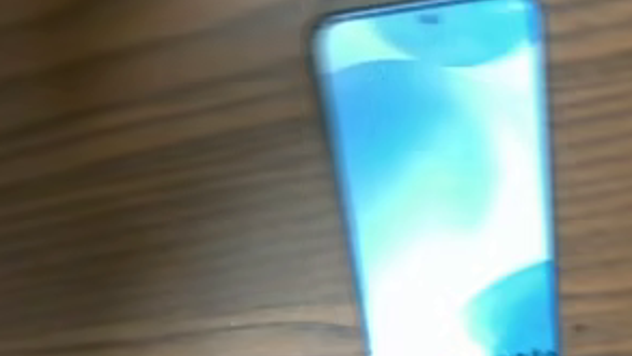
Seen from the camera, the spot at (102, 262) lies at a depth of 25.1 centimetres.
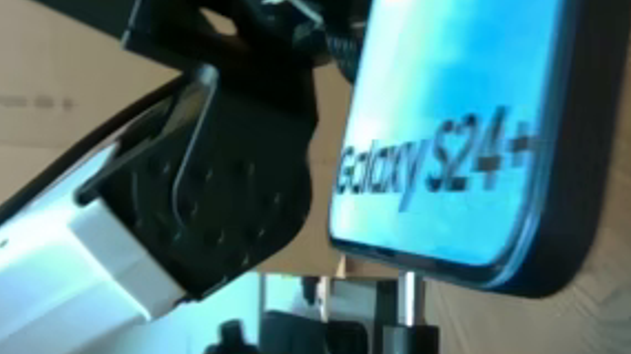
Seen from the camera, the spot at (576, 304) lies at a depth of 46.6 centimetres.
